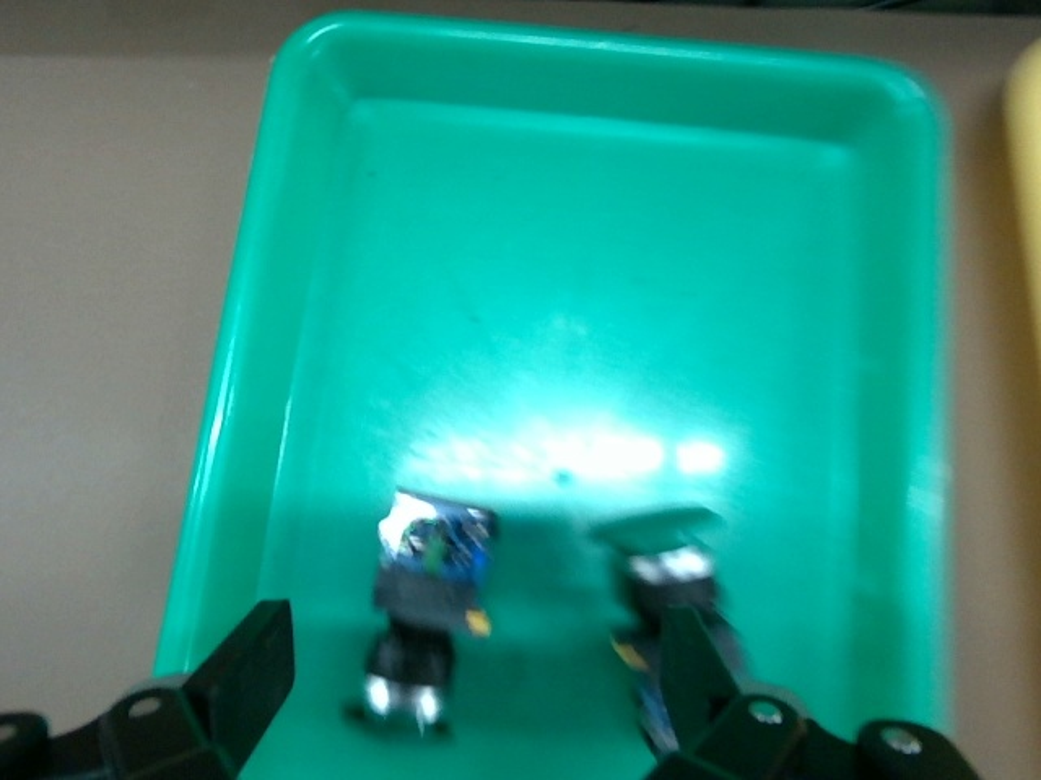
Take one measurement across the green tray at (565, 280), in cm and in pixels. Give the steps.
Physical size ≈ 25.4 cm
Opposite edges: (209, 394), (944, 400)
Size in the image = sqrt((944 - 209)^2 + (400 - 394)^2) = 735 px
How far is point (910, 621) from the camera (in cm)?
20.8
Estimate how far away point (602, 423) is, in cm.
24.0
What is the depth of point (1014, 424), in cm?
23.9
